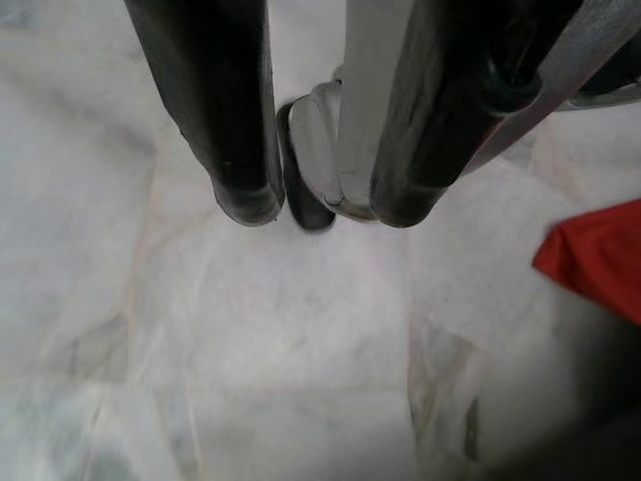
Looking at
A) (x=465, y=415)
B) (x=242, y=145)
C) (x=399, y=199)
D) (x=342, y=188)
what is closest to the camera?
(x=242, y=145)

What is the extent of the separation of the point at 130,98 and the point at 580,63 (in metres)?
0.570

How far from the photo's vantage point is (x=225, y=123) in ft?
0.198

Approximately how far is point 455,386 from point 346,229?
30.2cm

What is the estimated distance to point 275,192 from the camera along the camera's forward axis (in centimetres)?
8.4

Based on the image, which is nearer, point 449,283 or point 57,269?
point 57,269

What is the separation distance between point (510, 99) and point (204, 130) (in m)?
0.046

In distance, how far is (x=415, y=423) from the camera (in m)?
0.609

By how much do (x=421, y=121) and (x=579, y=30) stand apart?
10.2 cm

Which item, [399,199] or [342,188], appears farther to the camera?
[342,188]

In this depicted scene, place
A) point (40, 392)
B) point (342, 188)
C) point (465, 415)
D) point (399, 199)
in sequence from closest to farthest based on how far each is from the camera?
point (399, 199)
point (342, 188)
point (40, 392)
point (465, 415)

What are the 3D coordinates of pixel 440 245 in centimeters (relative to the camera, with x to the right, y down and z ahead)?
(18.4, 0.9, 62.6)

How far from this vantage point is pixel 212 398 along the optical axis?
1.853 feet

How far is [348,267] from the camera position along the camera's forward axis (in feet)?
1.974

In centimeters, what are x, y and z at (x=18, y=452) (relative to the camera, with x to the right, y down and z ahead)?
(-40.6, 28.3, 52.5)

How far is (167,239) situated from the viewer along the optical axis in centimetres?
56.3

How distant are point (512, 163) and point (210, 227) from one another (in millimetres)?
493

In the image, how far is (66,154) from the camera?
54.4cm

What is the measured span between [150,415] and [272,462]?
0.187m

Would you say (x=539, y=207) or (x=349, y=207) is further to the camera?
(x=539, y=207)

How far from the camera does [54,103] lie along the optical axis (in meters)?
0.543

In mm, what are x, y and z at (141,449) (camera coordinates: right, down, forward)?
(-254, 292, 547)

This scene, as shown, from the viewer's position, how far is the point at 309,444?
58.2 centimetres
